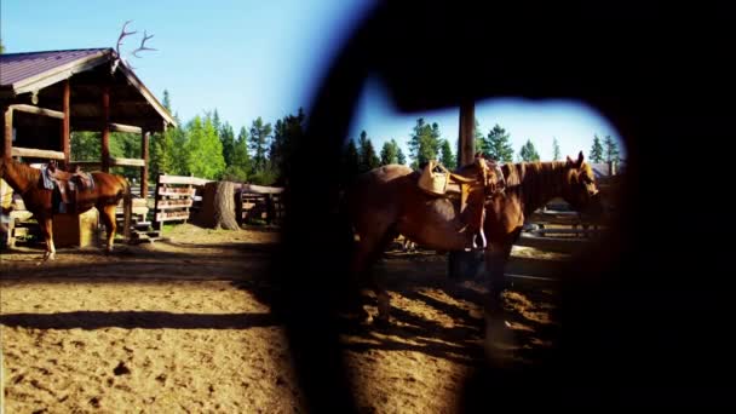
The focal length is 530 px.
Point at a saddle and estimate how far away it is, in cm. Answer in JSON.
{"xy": [466, 193], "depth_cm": 448.9}
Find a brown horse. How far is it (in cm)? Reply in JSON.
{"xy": [442, 217], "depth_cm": 449.7}
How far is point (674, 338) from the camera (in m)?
1.786
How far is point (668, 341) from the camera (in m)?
1.800
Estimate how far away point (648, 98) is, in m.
1.818
